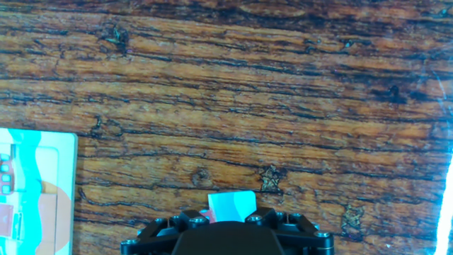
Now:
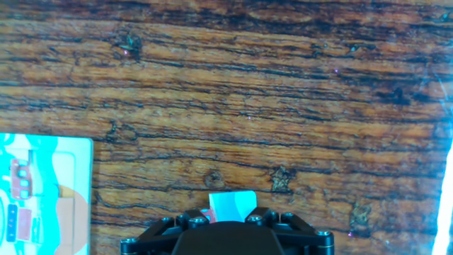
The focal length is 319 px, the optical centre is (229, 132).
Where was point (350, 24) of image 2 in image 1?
[345, 19]
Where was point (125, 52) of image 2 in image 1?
[112, 45]
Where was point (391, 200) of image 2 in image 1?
[385, 203]
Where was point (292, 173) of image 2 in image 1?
[283, 172]
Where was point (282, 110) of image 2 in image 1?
[273, 107]
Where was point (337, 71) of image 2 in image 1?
[330, 68]
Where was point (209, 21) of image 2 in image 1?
[198, 14]
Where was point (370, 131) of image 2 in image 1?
[364, 130]
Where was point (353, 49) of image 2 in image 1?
[348, 44]
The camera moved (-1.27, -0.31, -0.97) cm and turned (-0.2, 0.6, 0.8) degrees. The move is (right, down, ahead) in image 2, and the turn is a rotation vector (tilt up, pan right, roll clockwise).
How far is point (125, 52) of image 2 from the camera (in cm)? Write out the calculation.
In image 1: (112, 45)
Lens distortion: small
With the camera's turn undone = (112, 45) rotated by (0.2, -0.6, -0.8) degrees = (107, 45)
Disparity in x = 107 - 125 = -18 px
Pixels from centre = 107 - 229 = -122 px
Depth = (focal length * move right - pixels from centre * move ahead) / disparity = (319 * (-1.27) - (-122) * (-0.97)) / (-18) = (-405.13 - 118.34) / (-18) = -523.47 / (-18) = 29.1 cm
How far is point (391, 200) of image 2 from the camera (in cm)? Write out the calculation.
In image 1: (385, 203)
Lens distortion: small
With the camera's turn undone = (385, 203) rotated by (0.2, -0.6, -0.8) degrees = (382, 199)
Disparity in x = 382 - 391 = -9 px, too small to triangulate
Estimated depth ~ 28.7 cm
